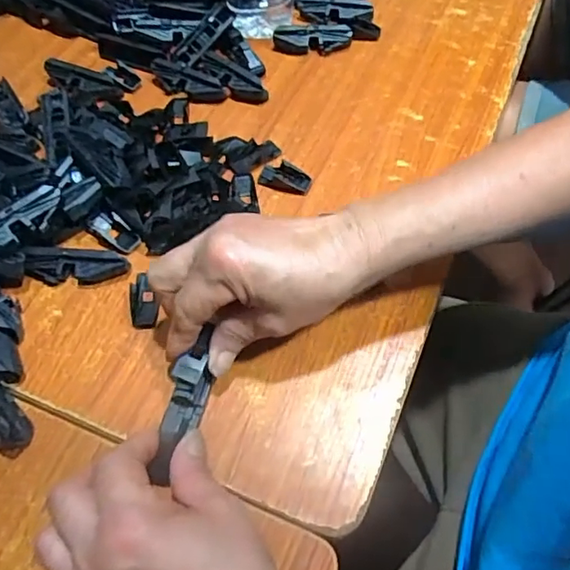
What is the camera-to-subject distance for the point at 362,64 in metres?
0.49

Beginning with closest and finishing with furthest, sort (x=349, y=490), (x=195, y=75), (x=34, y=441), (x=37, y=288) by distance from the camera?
(x=349, y=490)
(x=34, y=441)
(x=37, y=288)
(x=195, y=75)

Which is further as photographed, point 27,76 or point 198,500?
point 27,76

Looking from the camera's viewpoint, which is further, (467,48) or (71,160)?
(467,48)

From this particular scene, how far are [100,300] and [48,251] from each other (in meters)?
0.05

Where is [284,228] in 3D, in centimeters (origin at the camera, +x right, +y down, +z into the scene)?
(0.0, -3.3, 30.7)

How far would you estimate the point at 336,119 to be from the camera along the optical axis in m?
0.46

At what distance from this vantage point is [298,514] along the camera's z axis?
0.32 meters

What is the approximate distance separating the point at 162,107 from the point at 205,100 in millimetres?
38

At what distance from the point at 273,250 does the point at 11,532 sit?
0.721ft

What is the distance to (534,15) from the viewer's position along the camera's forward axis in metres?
0.52

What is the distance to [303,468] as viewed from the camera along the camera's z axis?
327 mm

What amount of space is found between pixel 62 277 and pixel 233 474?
188 mm

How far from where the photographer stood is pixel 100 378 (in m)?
0.37

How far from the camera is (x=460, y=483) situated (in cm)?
41.4

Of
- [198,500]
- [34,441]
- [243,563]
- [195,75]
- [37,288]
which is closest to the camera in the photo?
[243,563]

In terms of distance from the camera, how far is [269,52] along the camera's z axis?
20.07 inches

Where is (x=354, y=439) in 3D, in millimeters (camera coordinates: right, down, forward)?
(44, 95, 335)

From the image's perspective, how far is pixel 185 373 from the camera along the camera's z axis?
33.2 centimetres

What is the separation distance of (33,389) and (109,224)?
0.13m

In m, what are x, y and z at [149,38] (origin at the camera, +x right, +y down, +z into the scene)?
(-0.125, -0.230, 0.505)

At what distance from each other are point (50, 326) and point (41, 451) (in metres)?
0.09

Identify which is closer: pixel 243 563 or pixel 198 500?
pixel 243 563
